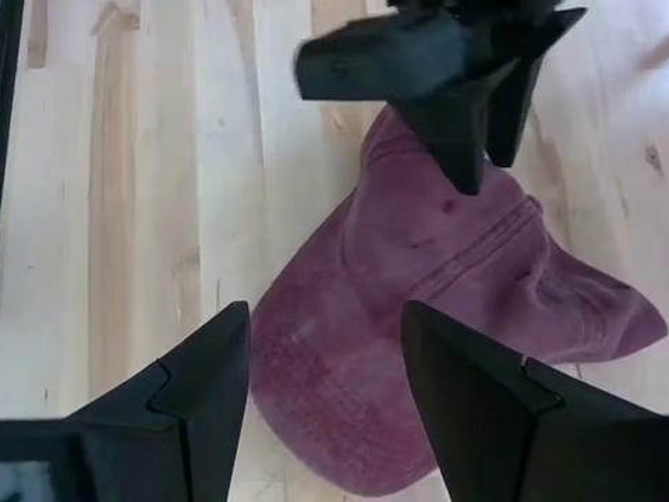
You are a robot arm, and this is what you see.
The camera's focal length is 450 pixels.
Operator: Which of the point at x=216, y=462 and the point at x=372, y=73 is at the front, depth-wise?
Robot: point at x=216, y=462
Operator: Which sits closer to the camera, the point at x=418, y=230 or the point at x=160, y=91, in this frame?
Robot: point at x=418, y=230
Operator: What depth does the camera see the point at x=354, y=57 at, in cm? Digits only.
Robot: 14.9
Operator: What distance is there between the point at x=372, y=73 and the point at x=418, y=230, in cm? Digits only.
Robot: 11.1
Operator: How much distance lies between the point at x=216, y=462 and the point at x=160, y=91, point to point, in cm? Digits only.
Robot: 31.2
